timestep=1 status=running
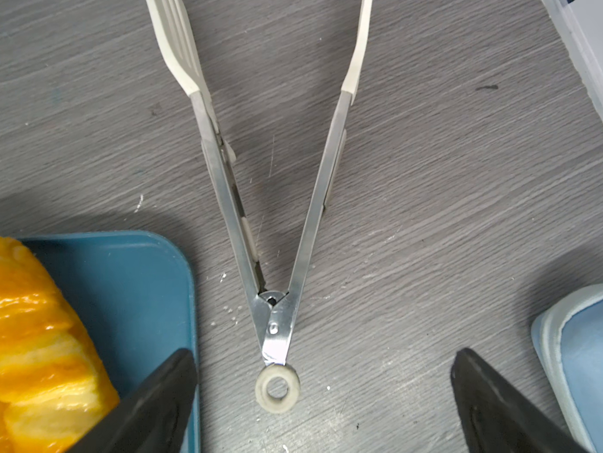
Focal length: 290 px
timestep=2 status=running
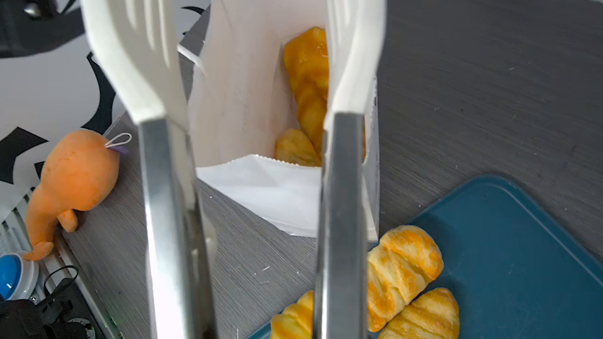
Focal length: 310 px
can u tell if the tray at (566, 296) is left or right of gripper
right
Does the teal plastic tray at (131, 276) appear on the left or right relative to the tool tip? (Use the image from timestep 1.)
left
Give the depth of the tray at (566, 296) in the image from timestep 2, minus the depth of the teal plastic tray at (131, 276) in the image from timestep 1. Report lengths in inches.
4.5 inches
